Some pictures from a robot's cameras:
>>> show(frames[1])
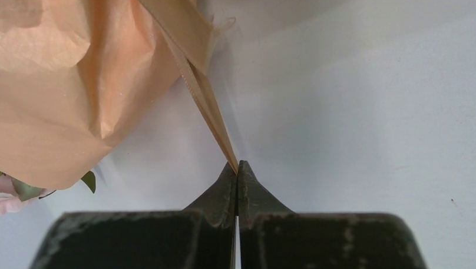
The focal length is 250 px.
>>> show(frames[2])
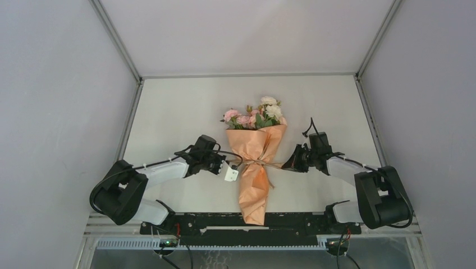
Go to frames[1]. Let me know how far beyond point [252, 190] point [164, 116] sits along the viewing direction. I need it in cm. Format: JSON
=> {"result_cm": 9.2}
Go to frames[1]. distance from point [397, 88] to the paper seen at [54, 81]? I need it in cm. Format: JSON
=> {"result_cm": 13.7}
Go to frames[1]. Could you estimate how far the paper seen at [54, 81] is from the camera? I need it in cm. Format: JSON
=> {"result_cm": 9.8}
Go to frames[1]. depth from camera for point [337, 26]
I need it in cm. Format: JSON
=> {"result_cm": 10.5}
